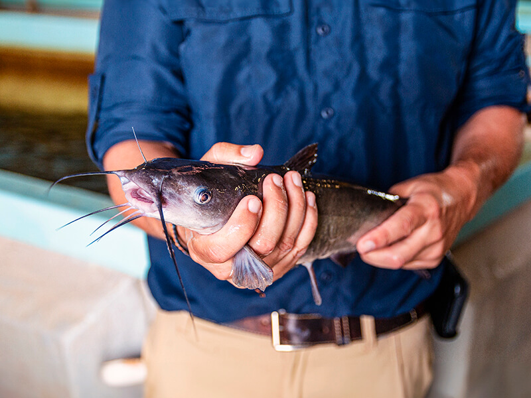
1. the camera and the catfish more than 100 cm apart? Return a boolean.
false
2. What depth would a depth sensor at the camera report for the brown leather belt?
~91.6 cm
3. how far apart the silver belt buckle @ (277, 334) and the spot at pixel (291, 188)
~28.9 cm
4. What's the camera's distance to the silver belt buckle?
~90.6 cm
